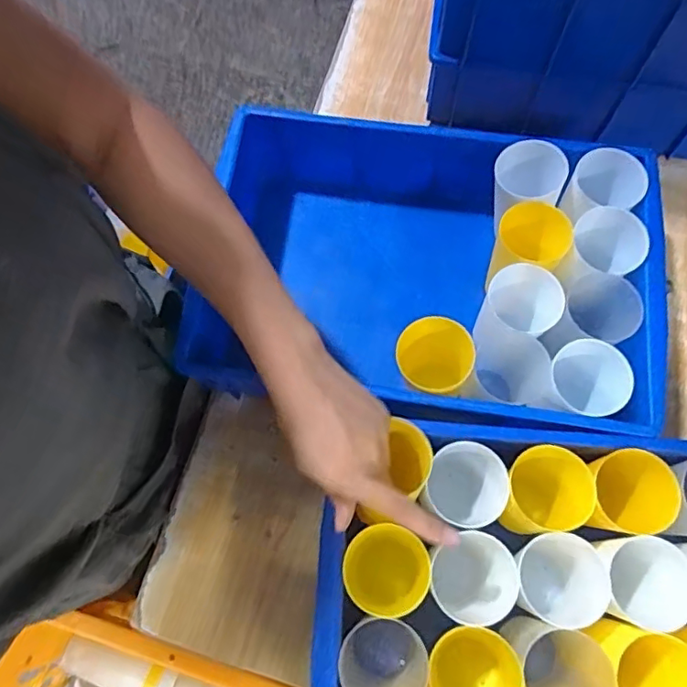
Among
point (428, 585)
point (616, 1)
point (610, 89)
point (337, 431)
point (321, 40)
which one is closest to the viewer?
point (337, 431)

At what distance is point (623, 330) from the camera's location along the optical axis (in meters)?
0.504

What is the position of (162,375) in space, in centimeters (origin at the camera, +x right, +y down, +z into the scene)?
(-16.2, 2.8, 49.7)

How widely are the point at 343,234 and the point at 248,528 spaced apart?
1.050 ft

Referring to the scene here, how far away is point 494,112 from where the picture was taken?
0.647 m

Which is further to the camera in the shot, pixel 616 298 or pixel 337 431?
pixel 616 298

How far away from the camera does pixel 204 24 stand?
5.440ft

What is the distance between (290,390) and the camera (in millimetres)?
373

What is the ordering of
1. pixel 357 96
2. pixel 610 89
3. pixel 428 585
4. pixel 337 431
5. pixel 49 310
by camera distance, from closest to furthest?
pixel 49 310 < pixel 337 431 < pixel 428 585 < pixel 610 89 < pixel 357 96

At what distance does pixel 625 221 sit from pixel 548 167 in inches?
3.40

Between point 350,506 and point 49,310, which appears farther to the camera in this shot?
point 350,506

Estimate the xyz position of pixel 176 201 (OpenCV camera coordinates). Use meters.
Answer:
(-0.108, -0.092, 0.360)

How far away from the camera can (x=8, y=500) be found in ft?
0.722

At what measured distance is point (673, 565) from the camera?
0.418 meters

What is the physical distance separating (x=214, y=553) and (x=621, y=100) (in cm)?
60.7

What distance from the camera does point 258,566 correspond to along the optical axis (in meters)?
0.520

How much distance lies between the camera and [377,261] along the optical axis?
0.605 m

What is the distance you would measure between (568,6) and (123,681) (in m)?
0.800

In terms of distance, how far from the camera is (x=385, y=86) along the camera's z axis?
67.4 cm

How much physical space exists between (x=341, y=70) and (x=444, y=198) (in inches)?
9.04

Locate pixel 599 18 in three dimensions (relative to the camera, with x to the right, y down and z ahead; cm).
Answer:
(23.2, -29.4, 50.4)

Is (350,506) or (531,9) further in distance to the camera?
(531,9)

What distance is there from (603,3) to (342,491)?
0.472 metres
